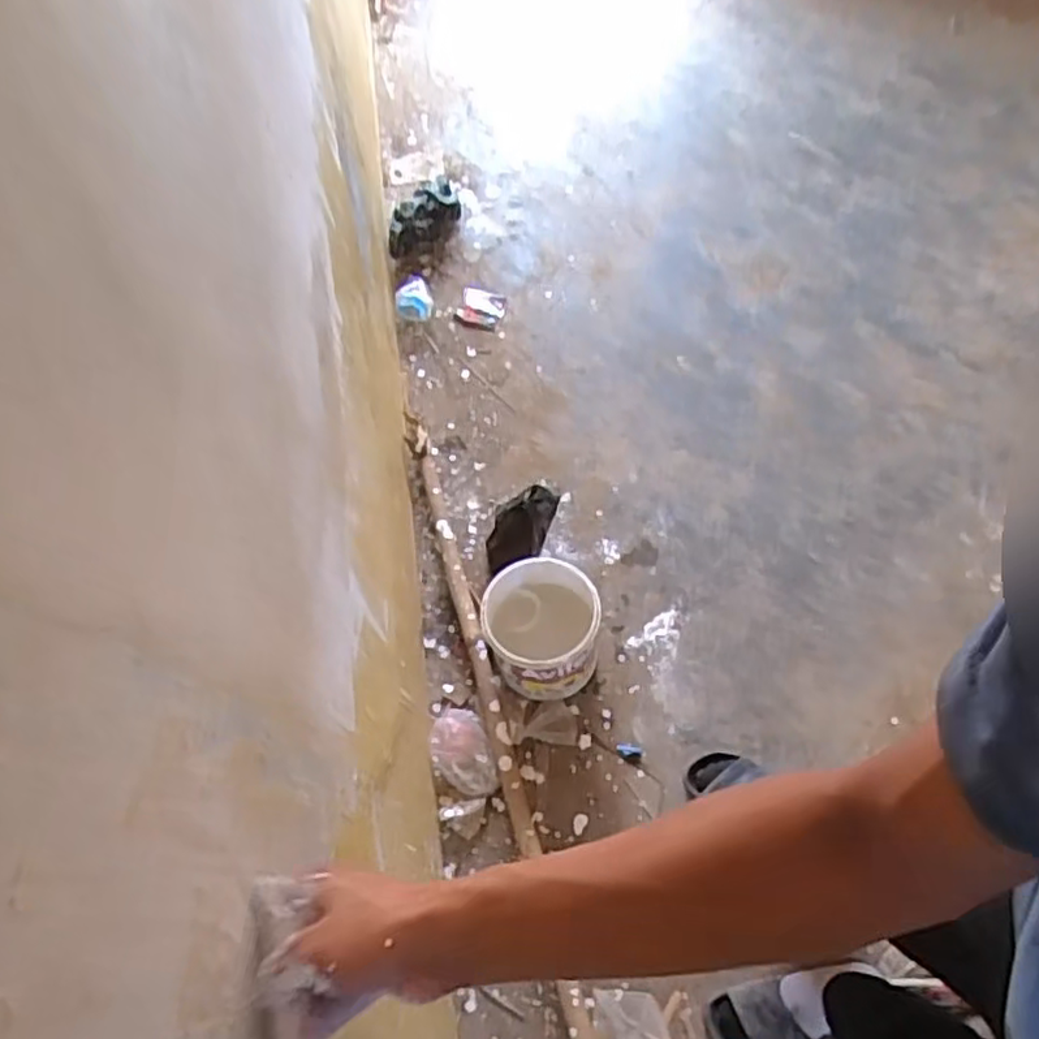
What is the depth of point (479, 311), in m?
1.726
